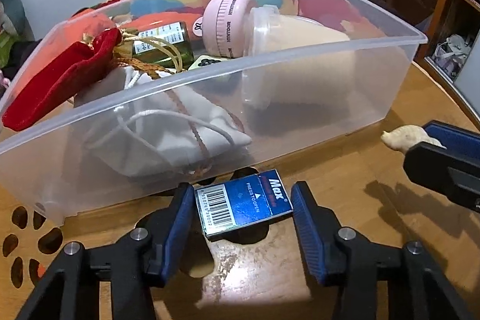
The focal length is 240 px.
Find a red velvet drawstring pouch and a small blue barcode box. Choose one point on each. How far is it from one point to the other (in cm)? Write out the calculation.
Red velvet drawstring pouch: pixel (81, 65), depth ≈ 7.4 cm
Small blue barcode box: pixel (249, 200), depth ≈ 11.8 cm
Offset across the image ≈ 9.0 cm
Depth offset = 11.8 - 7.4 = 4.4 cm
Total distance = √(offset across the image² + depth offset²) = √(9.0² + 4.4²) = 10.0 cm
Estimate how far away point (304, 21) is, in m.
0.137
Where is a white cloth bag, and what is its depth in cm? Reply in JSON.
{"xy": [176, 130], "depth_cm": 9.2}
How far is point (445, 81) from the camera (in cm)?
98.3
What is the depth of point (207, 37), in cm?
17.9
